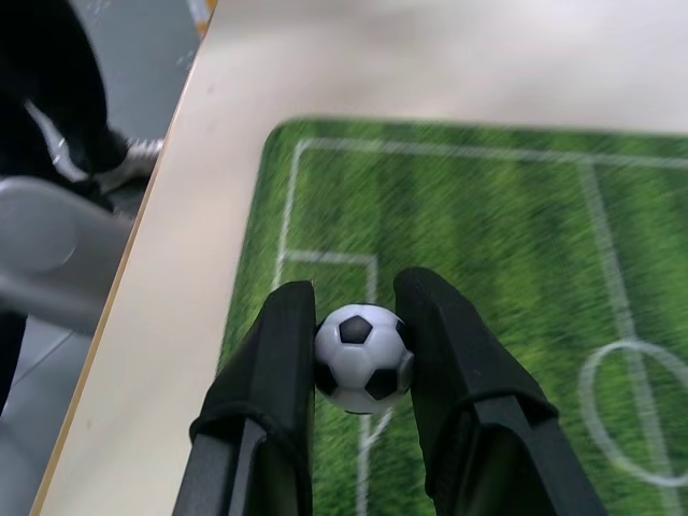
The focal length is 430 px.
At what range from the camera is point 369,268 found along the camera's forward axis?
0.135 meters

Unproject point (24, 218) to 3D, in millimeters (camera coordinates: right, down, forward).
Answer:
(-206, -25, 276)

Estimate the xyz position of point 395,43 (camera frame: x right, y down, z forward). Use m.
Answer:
(0.025, -0.096, 0.189)

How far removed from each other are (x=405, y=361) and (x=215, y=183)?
103 mm

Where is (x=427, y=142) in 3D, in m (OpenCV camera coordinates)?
(0.033, -0.043, 0.160)

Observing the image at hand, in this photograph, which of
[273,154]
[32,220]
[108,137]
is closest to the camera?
[273,154]

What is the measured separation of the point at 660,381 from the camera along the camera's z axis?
0.390 feet

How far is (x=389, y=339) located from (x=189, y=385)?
70 mm

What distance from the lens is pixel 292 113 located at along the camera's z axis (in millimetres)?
169

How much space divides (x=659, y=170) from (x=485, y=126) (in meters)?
0.063

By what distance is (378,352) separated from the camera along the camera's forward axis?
0.252 ft

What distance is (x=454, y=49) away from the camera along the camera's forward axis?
187 millimetres

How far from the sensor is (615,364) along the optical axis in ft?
0.398

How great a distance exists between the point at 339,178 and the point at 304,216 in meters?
0.020

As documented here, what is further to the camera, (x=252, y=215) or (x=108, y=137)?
(x=108, y=137)

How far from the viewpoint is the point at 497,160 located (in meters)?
0.155

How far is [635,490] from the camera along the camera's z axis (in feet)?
0.351

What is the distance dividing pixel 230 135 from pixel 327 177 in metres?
0.043

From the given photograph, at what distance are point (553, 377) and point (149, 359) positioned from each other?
0.381ft

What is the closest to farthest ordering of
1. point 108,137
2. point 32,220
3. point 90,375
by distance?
point 90,375, point 32,220, point 108,137

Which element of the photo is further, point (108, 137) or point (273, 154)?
point (108, 137)

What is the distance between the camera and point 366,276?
0.134 meters
